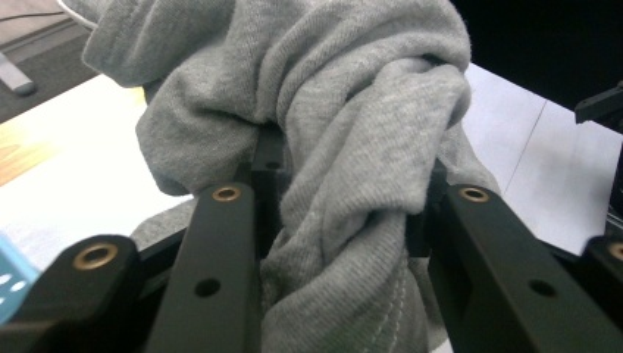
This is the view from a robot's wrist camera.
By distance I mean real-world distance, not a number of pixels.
From the point at (x=544, y=87), how far is the point at (x=531, y=256)?
About 64.6 centimetres.
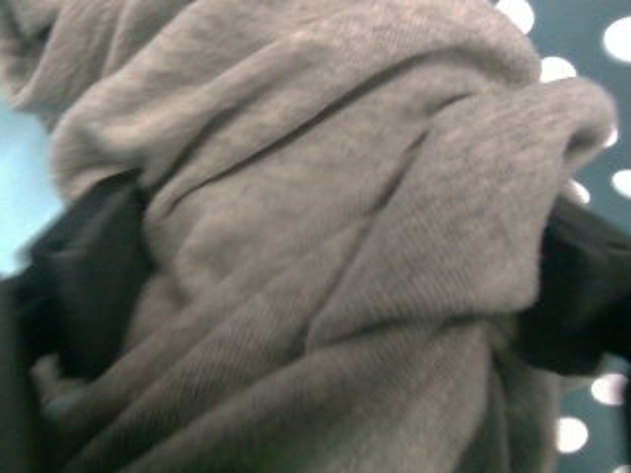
From the point at (x=231, y=174), how far is the point at (x=491, y=225)?
About 4.9 centimetres.
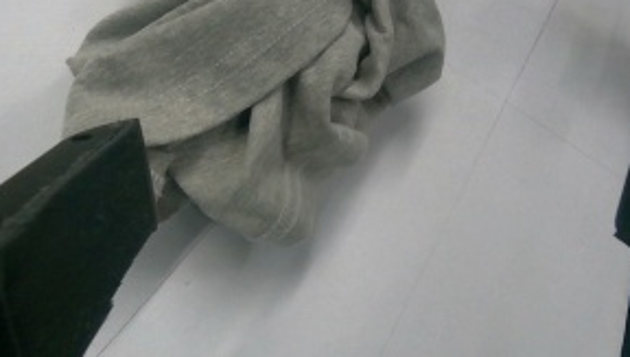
From the point at (x=329, y=250), how far is the point at (x=90, y=16)?
About 17.8 centimetres.
